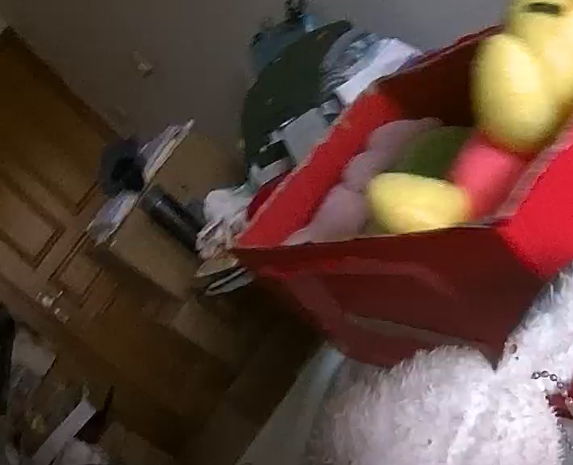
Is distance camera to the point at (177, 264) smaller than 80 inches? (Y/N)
Y

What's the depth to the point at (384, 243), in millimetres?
237 millimetres

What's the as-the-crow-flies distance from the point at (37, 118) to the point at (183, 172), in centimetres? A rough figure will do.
156 centimetres

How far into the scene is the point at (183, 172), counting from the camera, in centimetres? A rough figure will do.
142 centimetres

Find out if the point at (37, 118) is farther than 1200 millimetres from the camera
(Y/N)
Y

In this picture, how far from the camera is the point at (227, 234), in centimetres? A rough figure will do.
102 centimetres

